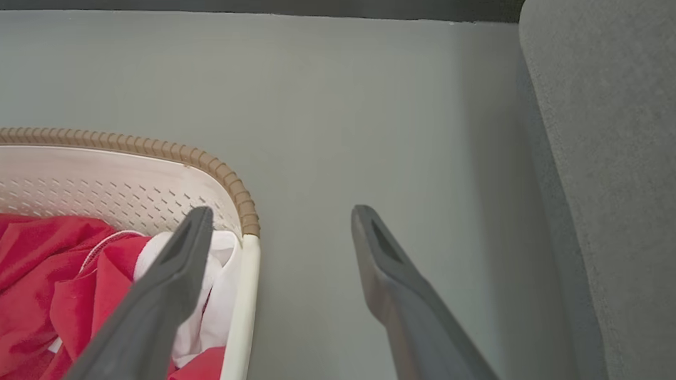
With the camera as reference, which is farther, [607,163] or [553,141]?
[553,141]

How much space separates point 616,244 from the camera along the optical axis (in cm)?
21.6

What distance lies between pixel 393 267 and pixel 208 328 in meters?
0.203

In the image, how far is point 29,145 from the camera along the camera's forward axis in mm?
229

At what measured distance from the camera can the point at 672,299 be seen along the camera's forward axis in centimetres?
18.0

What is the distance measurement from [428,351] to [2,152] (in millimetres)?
322

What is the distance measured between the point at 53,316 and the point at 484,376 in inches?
10.97

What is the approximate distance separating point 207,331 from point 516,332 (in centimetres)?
24.4

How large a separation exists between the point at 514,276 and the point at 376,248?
0.270 m

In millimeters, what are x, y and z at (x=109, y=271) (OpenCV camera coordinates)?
(-161, 58, 227)

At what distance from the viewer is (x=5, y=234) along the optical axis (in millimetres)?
244

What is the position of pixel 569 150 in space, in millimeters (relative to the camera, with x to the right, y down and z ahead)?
(161, -28, 264)

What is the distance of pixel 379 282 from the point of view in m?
0.084

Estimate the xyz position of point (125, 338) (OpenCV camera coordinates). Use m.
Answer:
(-0.040, 0.028, 0.060)

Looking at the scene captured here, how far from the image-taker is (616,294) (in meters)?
0.207

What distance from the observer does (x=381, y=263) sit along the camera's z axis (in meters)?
0.086

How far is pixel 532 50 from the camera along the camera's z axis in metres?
0.322

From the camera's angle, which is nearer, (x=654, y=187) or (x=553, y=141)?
(x=654, y=187)

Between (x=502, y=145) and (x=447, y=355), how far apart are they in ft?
1.158

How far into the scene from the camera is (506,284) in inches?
12.32
